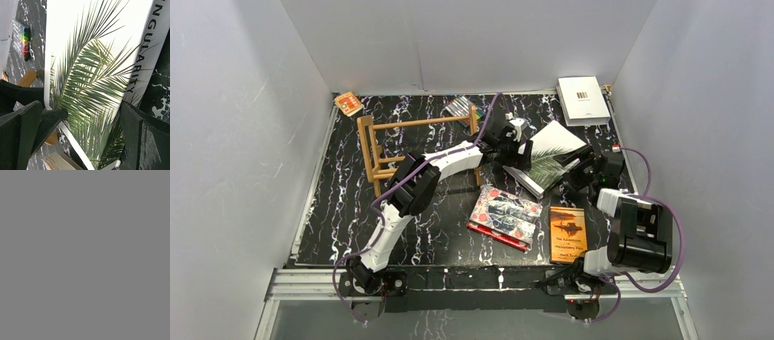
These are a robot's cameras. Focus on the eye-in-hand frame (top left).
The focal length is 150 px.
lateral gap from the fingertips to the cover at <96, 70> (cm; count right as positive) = +1.8
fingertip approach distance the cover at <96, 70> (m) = 0.032
